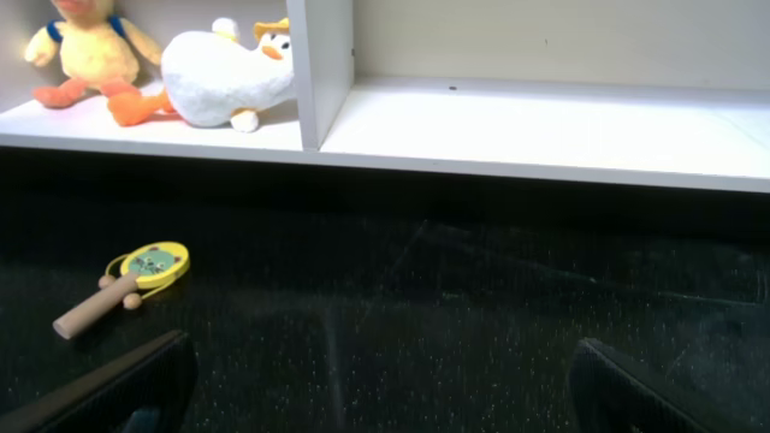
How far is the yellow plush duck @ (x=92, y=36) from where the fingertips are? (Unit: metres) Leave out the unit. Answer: 0.442
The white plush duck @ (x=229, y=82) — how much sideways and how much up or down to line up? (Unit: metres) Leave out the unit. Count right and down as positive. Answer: (-0.126, -0.023)
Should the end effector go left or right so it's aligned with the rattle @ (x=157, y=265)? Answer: left
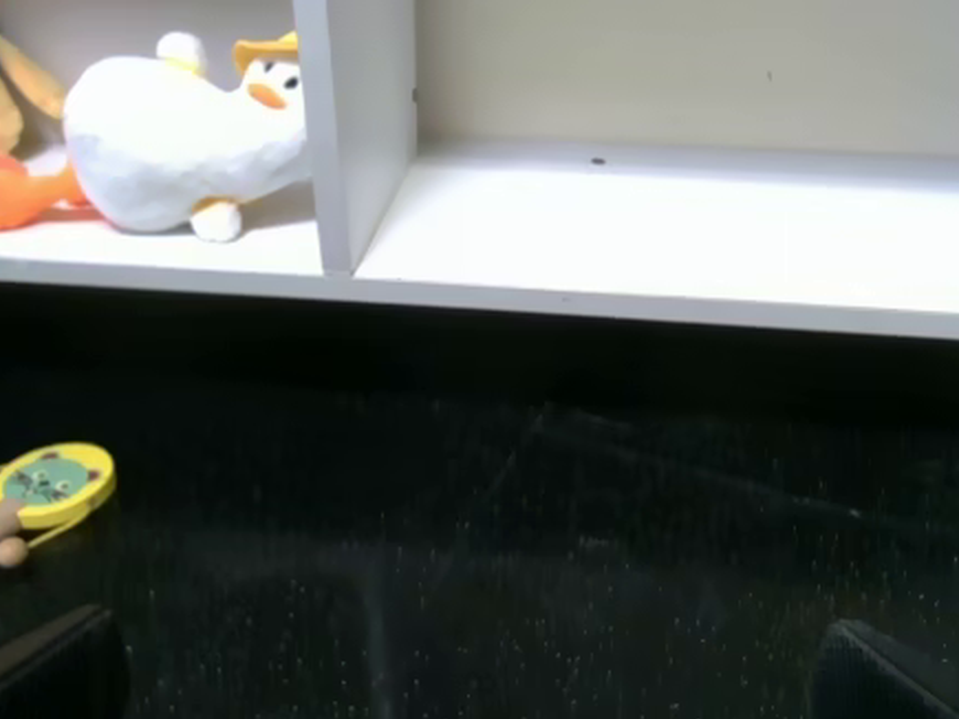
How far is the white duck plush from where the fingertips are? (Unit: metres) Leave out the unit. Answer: 0.279
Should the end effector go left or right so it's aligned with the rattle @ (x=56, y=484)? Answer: left
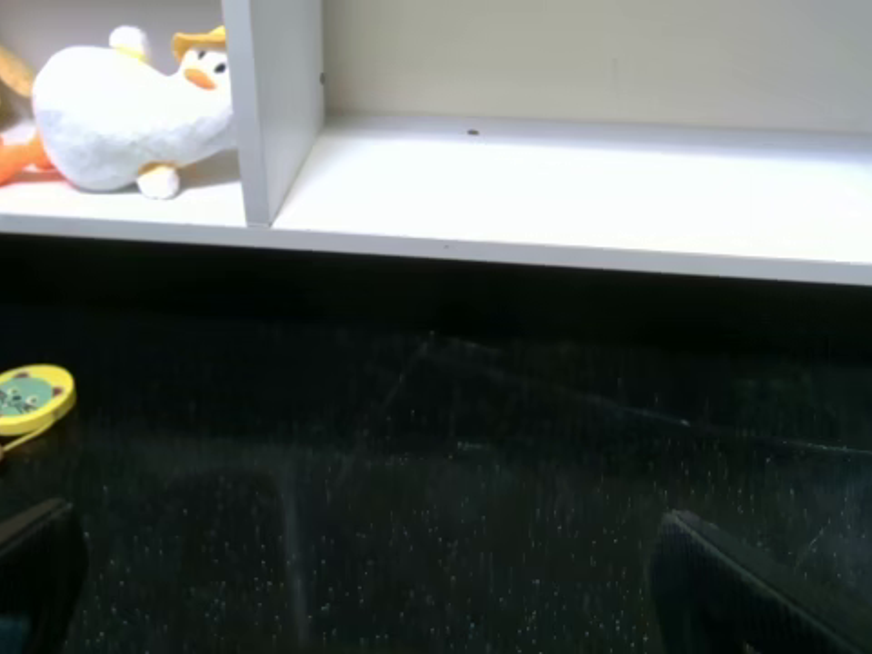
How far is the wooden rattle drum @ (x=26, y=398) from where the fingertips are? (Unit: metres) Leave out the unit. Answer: 0.286
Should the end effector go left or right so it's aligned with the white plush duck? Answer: left
